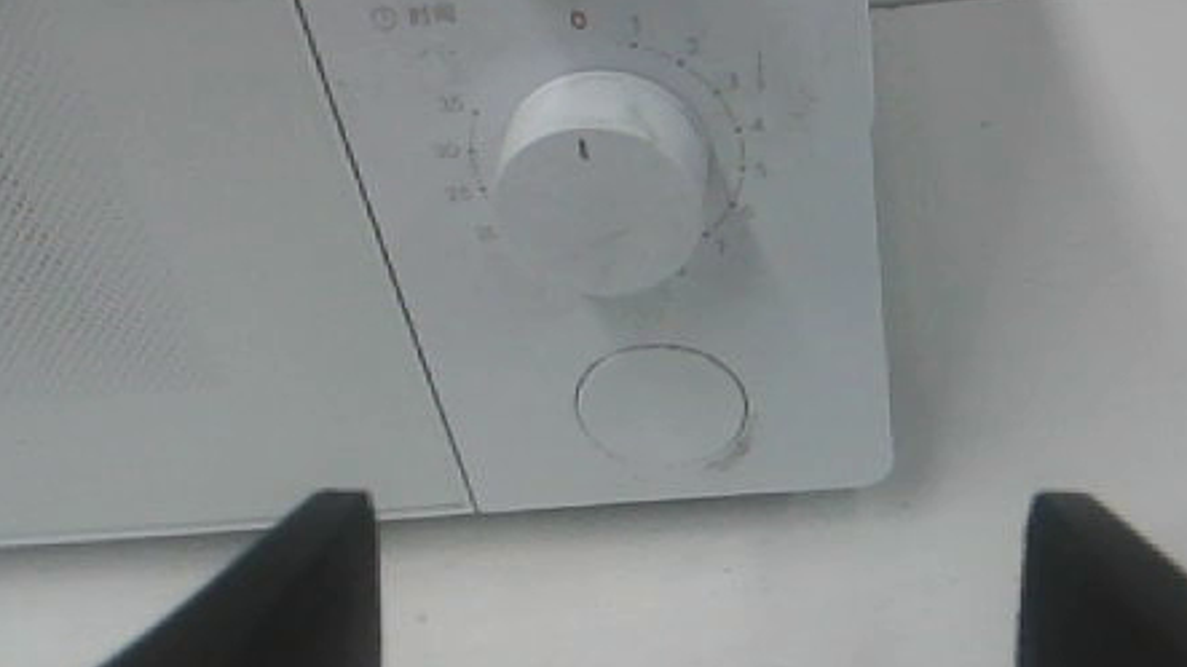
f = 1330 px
To fit around the timer knob, the fingers should spread 35 mm.
The camera sees the timer knob at a depth of 220 mm.
